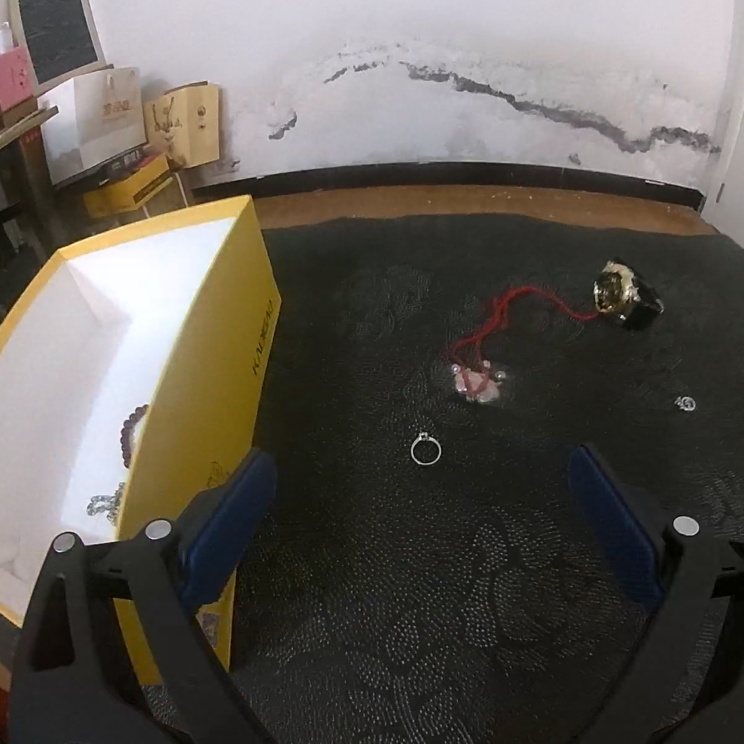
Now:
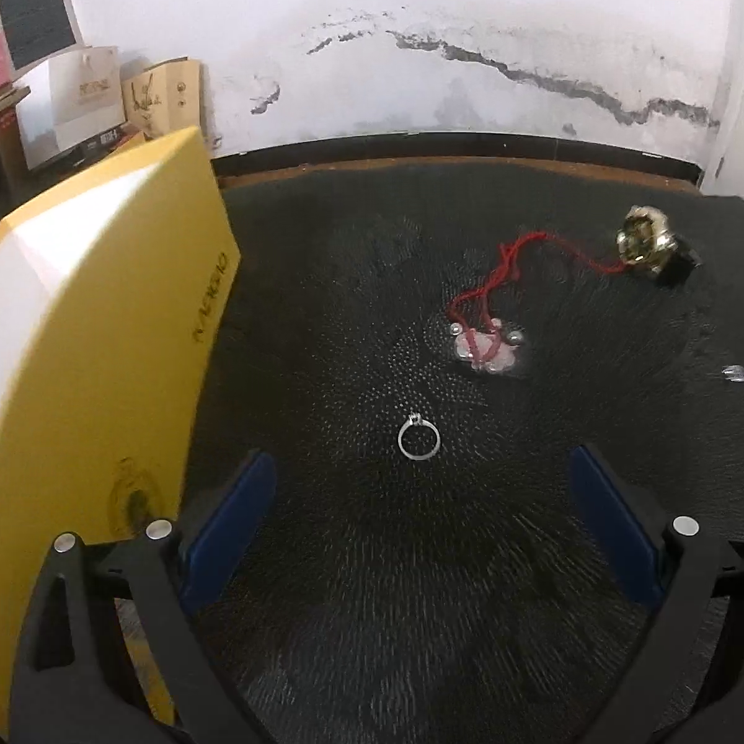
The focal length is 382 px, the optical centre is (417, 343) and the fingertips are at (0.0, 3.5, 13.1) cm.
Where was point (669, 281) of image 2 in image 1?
[636, 327]
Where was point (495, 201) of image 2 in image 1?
[492, 255]
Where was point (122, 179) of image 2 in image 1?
[179, 232]
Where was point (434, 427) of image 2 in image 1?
[437, 442]
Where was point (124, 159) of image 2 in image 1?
[180, 216]
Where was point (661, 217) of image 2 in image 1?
[628, 274]
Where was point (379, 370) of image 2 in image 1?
[397, 400]
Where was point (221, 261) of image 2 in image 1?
[269, 307]
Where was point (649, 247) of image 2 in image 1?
[618, 299]
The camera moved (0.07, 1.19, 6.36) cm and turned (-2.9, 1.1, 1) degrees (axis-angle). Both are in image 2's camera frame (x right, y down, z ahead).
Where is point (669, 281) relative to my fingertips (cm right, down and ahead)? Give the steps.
In image 1: (636, 327)
Lens distortion: too large to triangulate
Depth by eye ≈ 23.1 cm
Right of the camera ≈ 18.3 cm
Down from the camera ≈ -4.5 cm
Offset = (right, down, depth) − fingertips = (18.3, -4.5, 23.1) − (0.0, 3.5, 13.1) = (18.3, -8.0, 10.0) cm
Would the fingertips close on that exact spot? no
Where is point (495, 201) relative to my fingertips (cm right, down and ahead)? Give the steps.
In image 1: (492, 255)
Lens distortion: too large to triangulate
Depth by eye ≈ 30.7 cm
Right of the camera ≈ 6.6 cm
Down from the camera ≈ -12.1 cm
Offset = (right, down, depth) − fingertips = (6.6, -12.1, 30.7) − (0.0, 3.5, 13.1) = (6.6, -15.6, 17.6) cm
Would the fingertips close on that exact spot? no
